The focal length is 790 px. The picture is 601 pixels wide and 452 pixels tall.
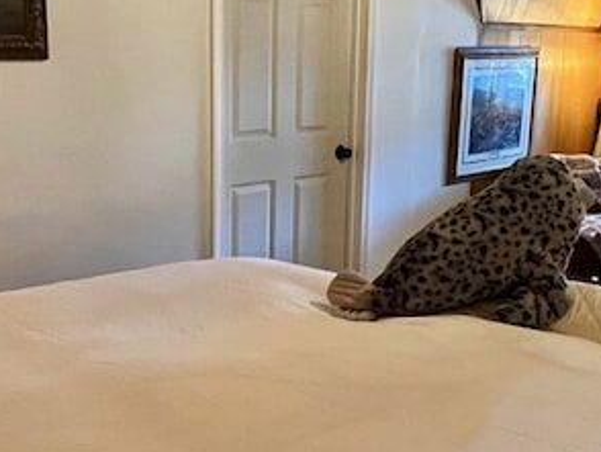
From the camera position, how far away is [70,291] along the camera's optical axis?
6.45 ft

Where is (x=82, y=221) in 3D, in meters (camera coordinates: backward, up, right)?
(-2.75, 0.02, -0.74)

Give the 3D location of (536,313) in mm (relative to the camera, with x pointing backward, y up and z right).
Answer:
(-1747, -195, 530)

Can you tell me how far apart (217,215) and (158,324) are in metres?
1.35

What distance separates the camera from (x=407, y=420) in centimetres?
131

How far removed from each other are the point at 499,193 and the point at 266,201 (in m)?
1.67

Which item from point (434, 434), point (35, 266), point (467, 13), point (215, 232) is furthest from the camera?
point (467, 13)

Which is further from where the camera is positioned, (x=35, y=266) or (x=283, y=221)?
(x=283, y=221)

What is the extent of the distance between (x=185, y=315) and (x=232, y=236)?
58.4 inches

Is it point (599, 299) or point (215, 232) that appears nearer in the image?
point (599, 299)

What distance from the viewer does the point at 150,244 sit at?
2954mm

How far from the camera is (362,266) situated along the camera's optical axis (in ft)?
12.5

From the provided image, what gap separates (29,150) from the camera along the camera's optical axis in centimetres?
257

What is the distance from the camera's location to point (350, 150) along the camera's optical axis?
3663mm

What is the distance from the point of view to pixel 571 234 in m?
1.82

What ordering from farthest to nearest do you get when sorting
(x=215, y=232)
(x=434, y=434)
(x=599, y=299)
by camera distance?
(x=215, y=232) > (x=599, y=299) > (x=434, y=434)

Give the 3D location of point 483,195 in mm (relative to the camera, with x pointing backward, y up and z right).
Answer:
(-1886, 76, 447)

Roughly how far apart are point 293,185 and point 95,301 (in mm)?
1711

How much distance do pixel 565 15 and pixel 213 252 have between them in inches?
112

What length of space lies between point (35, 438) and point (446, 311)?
3.14 ft

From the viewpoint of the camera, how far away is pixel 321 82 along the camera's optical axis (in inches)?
139

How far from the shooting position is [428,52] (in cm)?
387

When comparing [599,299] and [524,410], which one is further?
[599,299]
